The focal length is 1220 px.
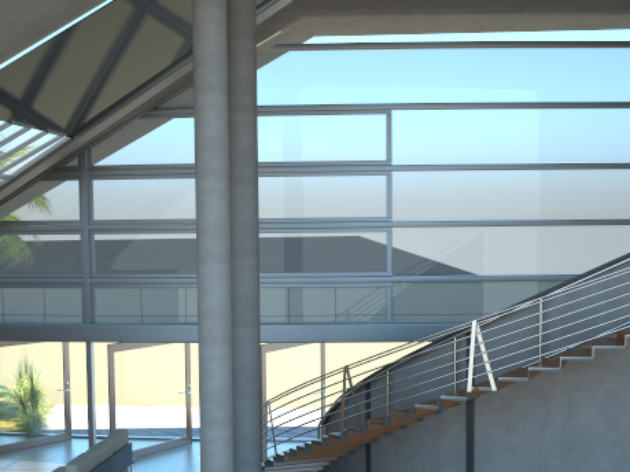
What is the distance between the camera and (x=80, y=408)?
25758 mm

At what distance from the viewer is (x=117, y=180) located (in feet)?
65.8

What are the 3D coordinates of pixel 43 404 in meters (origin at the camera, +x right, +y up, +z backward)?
(-4.84, -2.99, -21.45)

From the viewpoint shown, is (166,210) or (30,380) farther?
(30,380)

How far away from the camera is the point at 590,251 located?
65.1ft

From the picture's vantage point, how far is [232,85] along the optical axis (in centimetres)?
1575

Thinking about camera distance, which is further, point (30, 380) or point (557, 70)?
point (30, 380)

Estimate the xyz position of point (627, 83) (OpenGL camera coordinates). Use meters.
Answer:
(5.01, 2.43, -19.89)

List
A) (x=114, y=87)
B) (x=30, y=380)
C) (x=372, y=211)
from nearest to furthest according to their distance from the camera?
(x=114, y=87) < (x=372, y=211) < (x=30, y=380)

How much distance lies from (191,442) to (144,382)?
1.81 meters

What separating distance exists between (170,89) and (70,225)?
9.32ft

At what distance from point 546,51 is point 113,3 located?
8.60 m

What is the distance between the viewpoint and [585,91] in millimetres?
19843

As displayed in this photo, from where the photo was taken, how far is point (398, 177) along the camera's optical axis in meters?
19.7

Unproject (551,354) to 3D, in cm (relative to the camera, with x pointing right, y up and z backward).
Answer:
(280, -141, -1442)

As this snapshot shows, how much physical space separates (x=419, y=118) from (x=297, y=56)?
2.18 m

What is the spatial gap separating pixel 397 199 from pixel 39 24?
26.4 ft

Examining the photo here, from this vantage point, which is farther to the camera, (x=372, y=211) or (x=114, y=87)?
(x=372, y=211)

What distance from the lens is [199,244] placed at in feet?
44.2

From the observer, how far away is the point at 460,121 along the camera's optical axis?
19.7 metres

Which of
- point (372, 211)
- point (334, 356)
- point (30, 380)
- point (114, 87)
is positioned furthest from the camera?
point (334, 356)

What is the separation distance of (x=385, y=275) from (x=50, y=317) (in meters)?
5.65

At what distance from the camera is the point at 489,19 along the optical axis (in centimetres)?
2004
